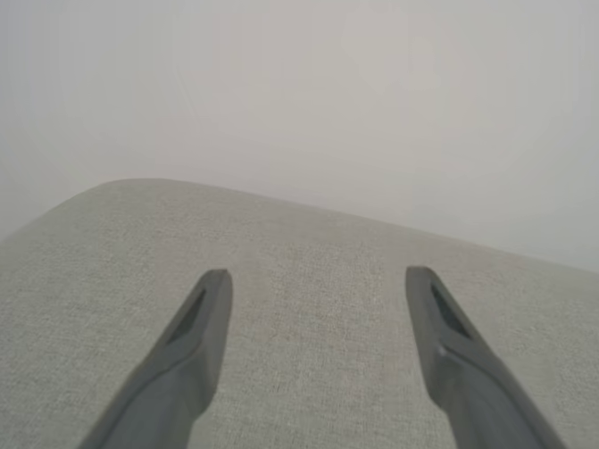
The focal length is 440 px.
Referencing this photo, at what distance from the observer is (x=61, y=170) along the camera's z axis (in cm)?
78.4

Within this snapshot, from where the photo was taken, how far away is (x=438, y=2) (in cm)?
57.4

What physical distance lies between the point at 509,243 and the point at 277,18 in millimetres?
498

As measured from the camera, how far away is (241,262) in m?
0.372

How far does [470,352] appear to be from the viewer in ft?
0.245

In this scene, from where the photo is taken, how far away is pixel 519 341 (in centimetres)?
32.3

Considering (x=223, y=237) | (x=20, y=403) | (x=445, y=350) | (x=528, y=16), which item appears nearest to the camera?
(x=445, y=350)

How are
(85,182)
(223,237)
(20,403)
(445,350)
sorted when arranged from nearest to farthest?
(445,350)
(20,403)
(223,237)
(85,182)

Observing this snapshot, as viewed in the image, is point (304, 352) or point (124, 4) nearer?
point (304, 352)

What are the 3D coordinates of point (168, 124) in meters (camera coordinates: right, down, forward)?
(-0.209, -0.159, 0.715)

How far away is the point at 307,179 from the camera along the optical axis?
0.714 m

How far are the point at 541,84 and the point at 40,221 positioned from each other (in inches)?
25.14

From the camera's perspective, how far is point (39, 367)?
0.853 feet

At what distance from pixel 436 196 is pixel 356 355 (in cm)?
45.8

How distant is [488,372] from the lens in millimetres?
71

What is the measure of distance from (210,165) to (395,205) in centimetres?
31.1

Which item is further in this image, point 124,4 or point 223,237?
point 124,4

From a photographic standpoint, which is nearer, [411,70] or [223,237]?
[223,237]

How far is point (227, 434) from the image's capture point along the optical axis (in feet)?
0.765

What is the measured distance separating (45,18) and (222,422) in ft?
2.278

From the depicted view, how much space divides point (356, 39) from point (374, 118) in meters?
0.112

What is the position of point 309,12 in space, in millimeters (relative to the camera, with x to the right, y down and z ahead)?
(13, -292, 609)

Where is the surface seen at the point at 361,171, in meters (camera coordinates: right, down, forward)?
(0.097, -0.083, 0.694)
